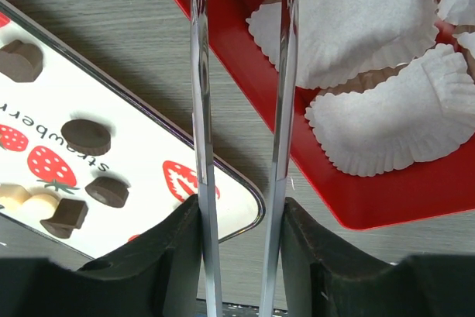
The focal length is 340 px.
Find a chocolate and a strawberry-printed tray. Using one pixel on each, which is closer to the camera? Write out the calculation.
Chocolate: pixel (17, 60), depth ~ 20.4 cm
Strawberry-printed tray: pixel (25, 109), depth ~ 25.6 cm
Depths: 20.4 < 25.6
Closer to the camera: chocolate
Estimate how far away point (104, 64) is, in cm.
21.9
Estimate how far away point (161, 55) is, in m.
0.21
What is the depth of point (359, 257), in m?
0.08
